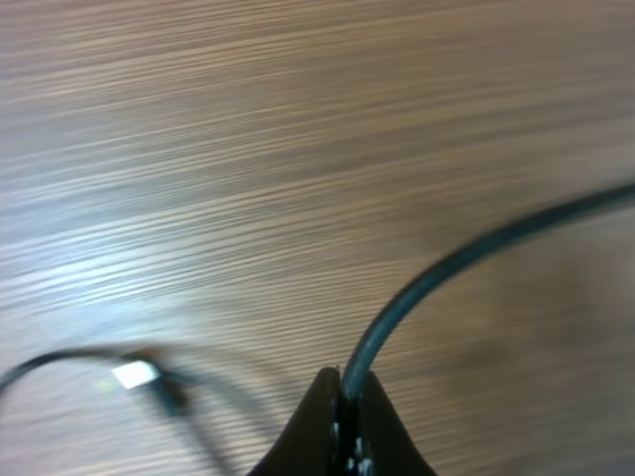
From the lens, the point at (615, 97) is about 19.6 cm away.
The camera is separated from the point at (429, 21) by 19.8 cm.
Seen from the camera, the point at (159, 247) lies at a depth of 18.6 cm.
Looking through the camera, the point at (408, 19) is about 19.8 cm away.
The distance between the lens and the point at (217, 282) is 18.5 cm.
As the crow flies, the point at (289, 37) to the point at (217, 282) is 11.4 cm.
The point at (289, 37) lies at roughly 19.6 cm from the camera.
